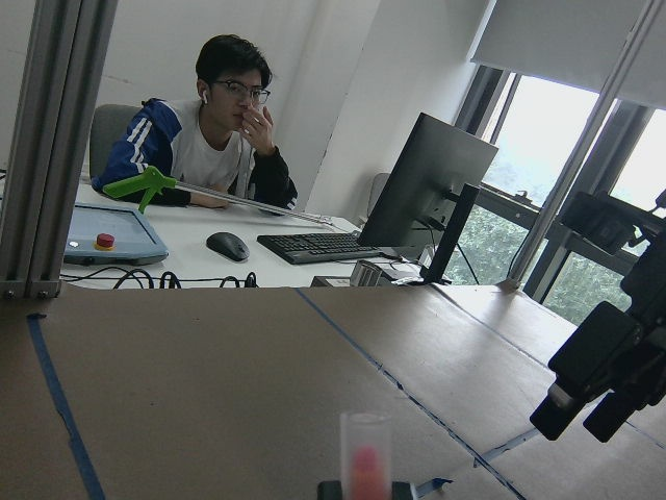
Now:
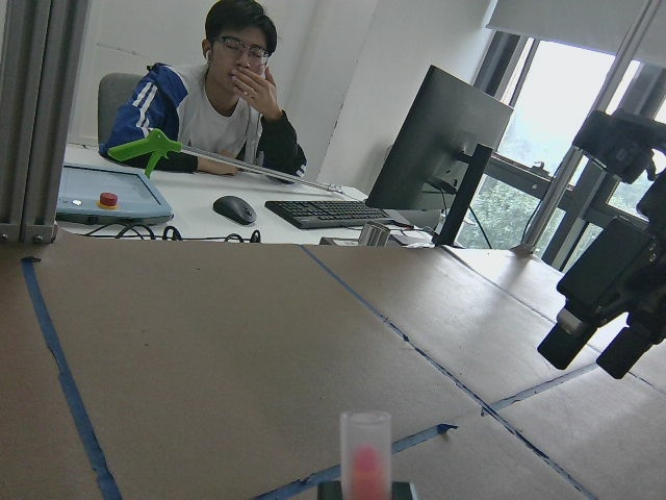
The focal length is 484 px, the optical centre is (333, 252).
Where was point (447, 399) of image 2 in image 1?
[441, 451]
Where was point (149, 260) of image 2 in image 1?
[150, 311]
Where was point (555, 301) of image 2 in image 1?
[540, 339]
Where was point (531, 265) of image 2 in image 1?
[516, 301]
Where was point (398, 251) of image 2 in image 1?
[389, 291]
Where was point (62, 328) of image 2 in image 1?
[70, 389]
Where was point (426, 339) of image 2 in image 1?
[419, 386]
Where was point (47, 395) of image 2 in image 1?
[59, 463]
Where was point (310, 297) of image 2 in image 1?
[307, 345]
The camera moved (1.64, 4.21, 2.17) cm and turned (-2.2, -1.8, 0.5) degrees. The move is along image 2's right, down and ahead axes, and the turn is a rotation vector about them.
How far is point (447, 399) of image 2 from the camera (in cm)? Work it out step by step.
In image 1: (441, 451)
Lens distortion: small
Without the rotation = (441, 451) rotated by (2.2, 1.8, -0.5) degrees = (457, 430)
Shift in y = 430 - 399 = 31 px
Pixels from centre = 430 - 252 = 178 px
Depth = (focal length * move down - pixels from centre * move ahead) / shift = (484 * 4.21 - 178 * 2.17) / 31 = (2037.64 - 386.26) / 31 = 1651.38 / 31 = 53.3 cm
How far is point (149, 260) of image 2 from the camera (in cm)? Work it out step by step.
In image 1: (150, 311)
Lens distortion: small
Without the rotation = (150, 311) rotated by (2.2, 1.8, -0.5) degrees = (168, 293)
Shift in y = 293 - 260 = 33 px
Pixels from centre = 293 - 252 = 41 px
Depth = (focal length * move down - pixels from centre * move ahead) / shift = (484 * 4.21 - 41 * 2.17) / 33 = (2037.64 - 88.97) / 33 = 1948.67 / 33 = 59.1 cm
